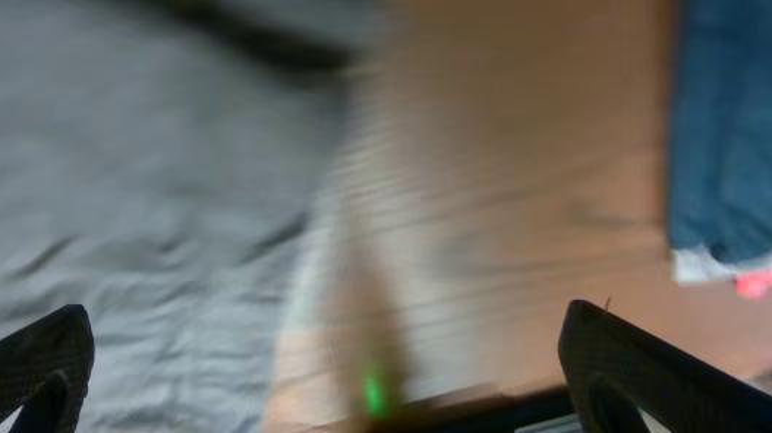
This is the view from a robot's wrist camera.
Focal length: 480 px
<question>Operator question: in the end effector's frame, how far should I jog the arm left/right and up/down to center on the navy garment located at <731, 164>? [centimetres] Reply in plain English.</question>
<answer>The alignment correction needed for the navy garment located at <731, 164> in the gripper frame is 20.9 cm to the right and 2.7 cm down.</answer>
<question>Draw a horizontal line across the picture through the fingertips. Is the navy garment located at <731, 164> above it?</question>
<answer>Yes.</answer>
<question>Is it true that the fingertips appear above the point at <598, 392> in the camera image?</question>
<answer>Yes.</answer>
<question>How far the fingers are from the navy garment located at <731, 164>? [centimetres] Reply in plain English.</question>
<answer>Measured at the fingertips, my distance to the navy garment located at <731, 164> is 25.8 cm.</answer>
